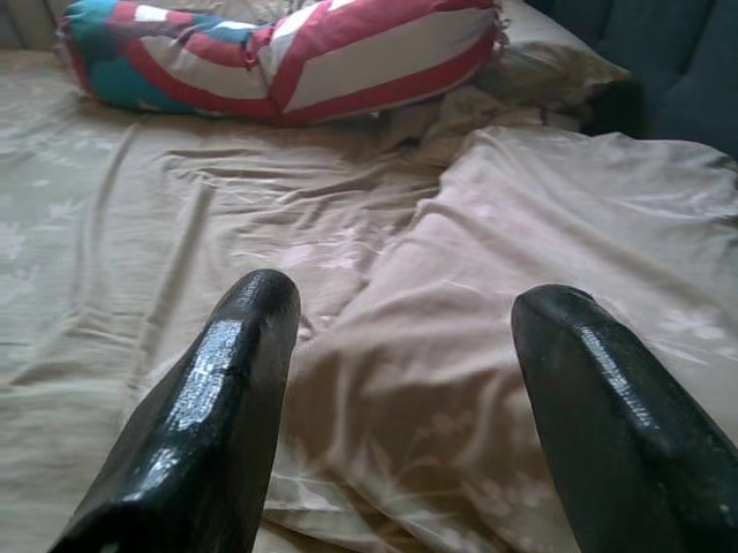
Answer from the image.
The pillow at pixel (392, 67) is it farther from camera than the spot at (348, 401)?
=> yes
I want to know how far the spot at (707, 383) is from the camera. I need it in cm.
=> roughly 27 centimeters
distance camera the spot at (163, 115)
I need it in cm.
=> roughly 85 centimeters
Quick one: depth of the spot at (273, 294)? I need it in cm.
=> roughly 9 centimeters
What depth would a depth sensor at the camera report for the spot at (451, 144)? I need it in cm.
=> roughly 74 centimeters
